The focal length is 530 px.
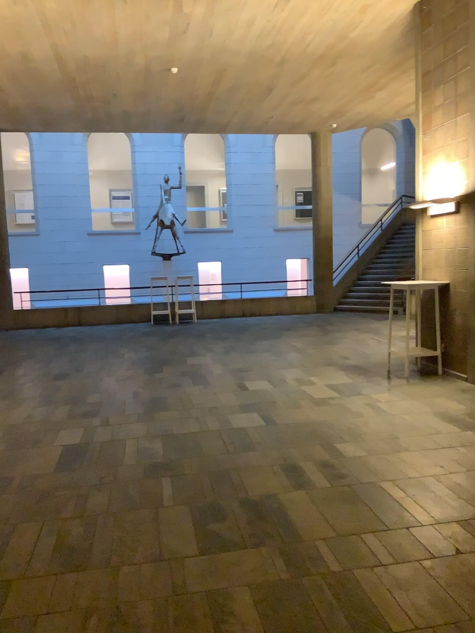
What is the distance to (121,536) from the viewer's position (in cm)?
293

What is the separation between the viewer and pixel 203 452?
164 inches

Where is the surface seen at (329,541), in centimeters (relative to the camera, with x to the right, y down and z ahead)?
(49, 124, 281)

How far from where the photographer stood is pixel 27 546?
2.86m

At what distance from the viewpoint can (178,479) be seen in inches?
144

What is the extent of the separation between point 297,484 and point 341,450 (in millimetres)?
721

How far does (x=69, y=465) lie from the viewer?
3959 mm

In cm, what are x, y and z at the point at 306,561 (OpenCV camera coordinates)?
(35, 126, 264)

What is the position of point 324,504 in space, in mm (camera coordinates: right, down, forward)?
(538, 1197, 3234)

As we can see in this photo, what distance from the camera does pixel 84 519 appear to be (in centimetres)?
314

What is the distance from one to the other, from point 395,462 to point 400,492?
0.49 m

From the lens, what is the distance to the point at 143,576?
2570 millimetres

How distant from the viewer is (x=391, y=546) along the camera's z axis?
2750 mm

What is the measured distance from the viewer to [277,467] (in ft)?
12.6
